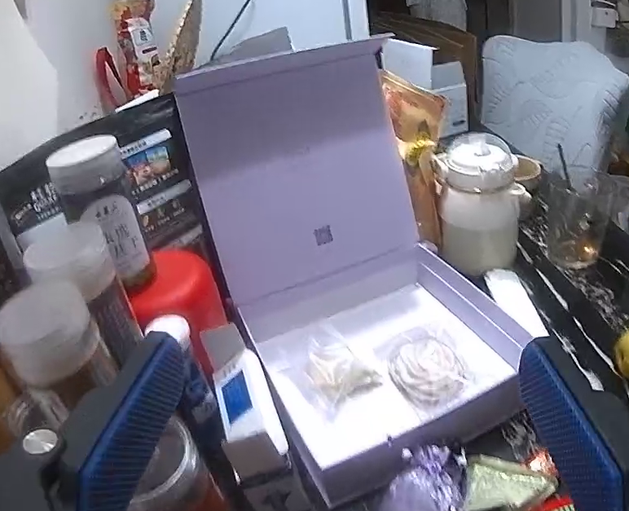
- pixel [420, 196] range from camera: 56 centimeters
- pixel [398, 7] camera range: 365 centimeters
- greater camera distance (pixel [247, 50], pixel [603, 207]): Pixel [247, 50]
